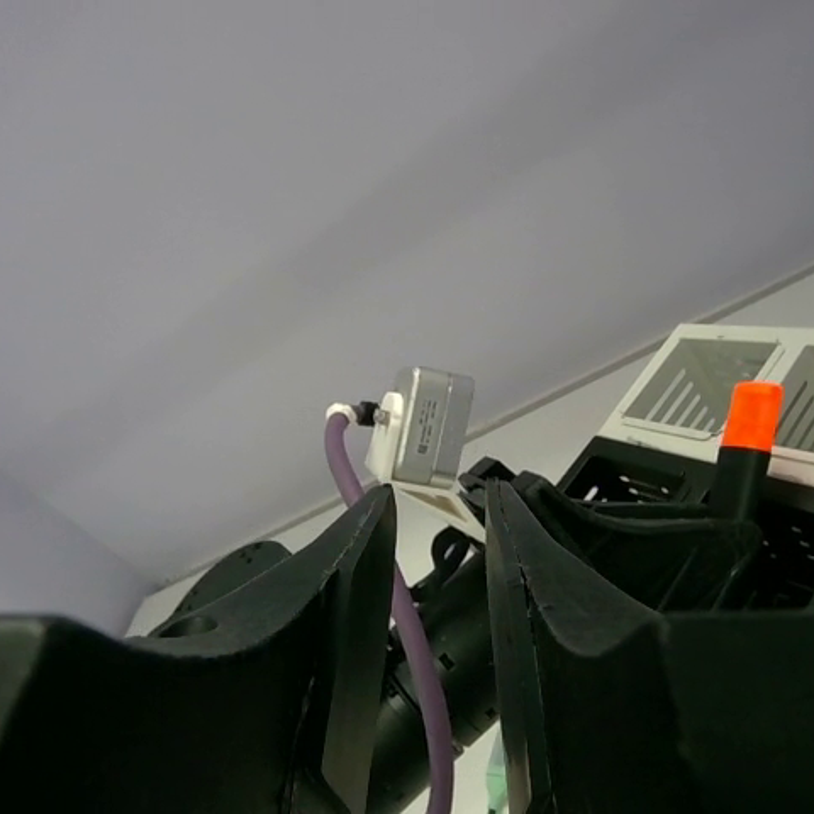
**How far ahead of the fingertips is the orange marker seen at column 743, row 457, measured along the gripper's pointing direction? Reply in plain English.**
9.6 cm forward.

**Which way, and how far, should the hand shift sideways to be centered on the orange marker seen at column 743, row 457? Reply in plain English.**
Best guess: 13.2 cm to the right.

